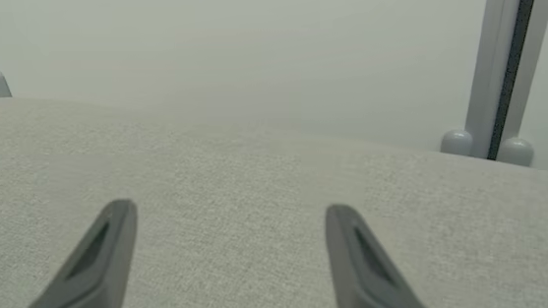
Estimate how far from the lens pixel [47, 29] is. 36.0 inches.
Along the viewing direction, how far away is pixel [322, 92]? 28.5 inches.
Is the distance from the camera to pixel [120, 250] greater than the distance to pixel [206, 220]? True or false? False.
Does pixel [268, 52] appear closer to the camera than pixel [244, 155] in this picture? True or false? False.
For this image, determine the depth of pixel [314, 37]. 27.2 inches.
